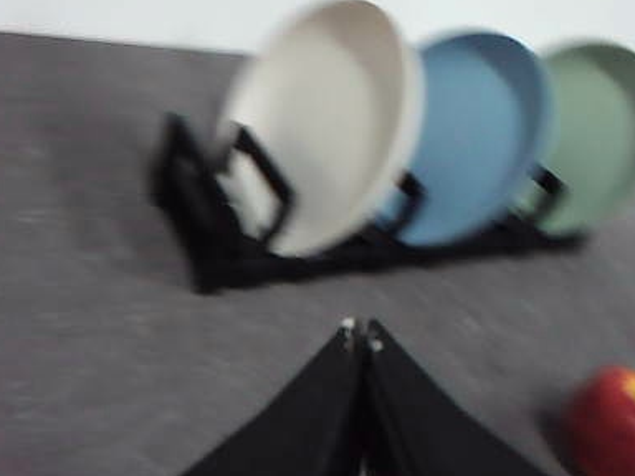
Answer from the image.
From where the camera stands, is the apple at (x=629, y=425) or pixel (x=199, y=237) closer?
the apple at (x=629, y=425)
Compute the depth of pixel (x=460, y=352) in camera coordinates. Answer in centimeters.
55.2 cm
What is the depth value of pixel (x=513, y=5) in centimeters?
99.8 cm
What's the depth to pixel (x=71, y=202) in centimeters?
56.8 cm
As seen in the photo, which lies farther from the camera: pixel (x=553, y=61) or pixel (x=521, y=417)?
pixel (x=553, y=61)
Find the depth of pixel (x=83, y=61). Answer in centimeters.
75.3 cm
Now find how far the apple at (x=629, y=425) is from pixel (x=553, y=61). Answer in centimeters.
39.2 cm
